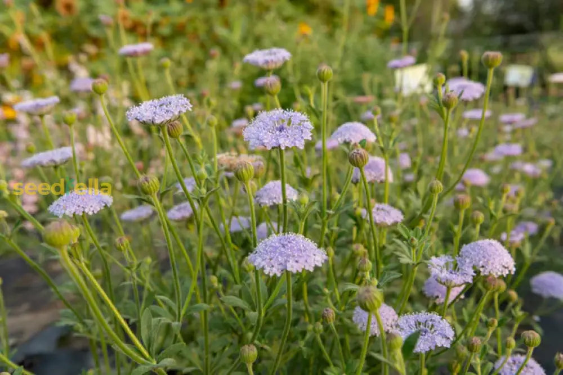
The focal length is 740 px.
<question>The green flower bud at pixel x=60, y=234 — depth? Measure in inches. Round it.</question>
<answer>About 15 inches.</answer>
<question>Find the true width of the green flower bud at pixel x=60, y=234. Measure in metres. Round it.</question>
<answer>About 0.02 metres.</answer>
